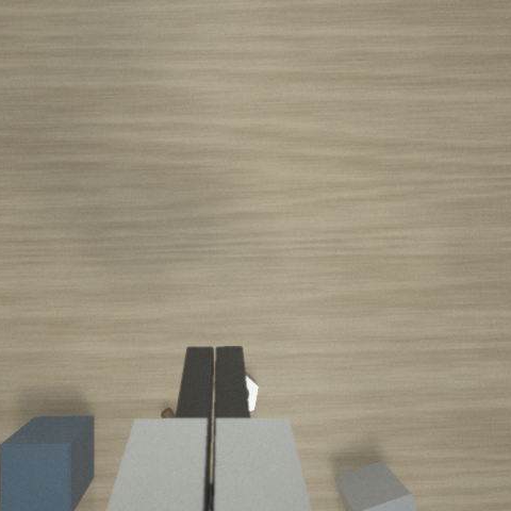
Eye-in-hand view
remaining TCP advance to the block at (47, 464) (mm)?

11

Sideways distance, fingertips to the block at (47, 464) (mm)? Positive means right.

-94

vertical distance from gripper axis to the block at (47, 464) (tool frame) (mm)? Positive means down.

+80

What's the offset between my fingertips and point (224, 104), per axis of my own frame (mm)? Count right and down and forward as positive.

(+4, -118, +128)

